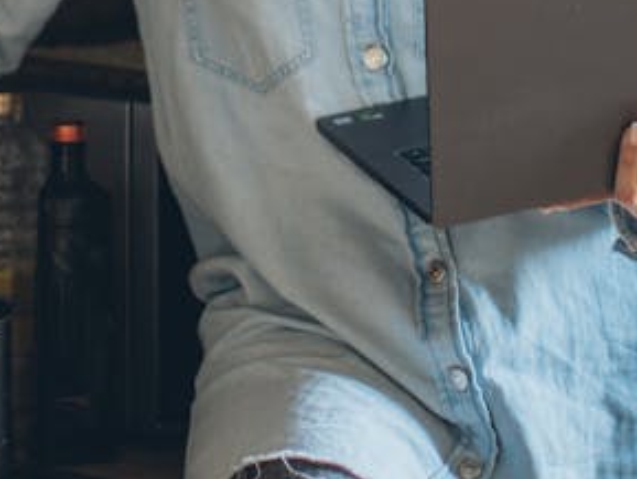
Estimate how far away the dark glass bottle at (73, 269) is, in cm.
226.2
